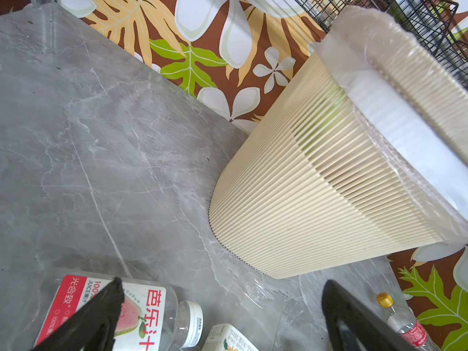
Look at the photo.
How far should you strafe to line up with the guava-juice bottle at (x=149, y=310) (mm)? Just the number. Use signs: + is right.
-68
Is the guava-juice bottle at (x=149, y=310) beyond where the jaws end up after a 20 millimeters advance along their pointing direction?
Yes
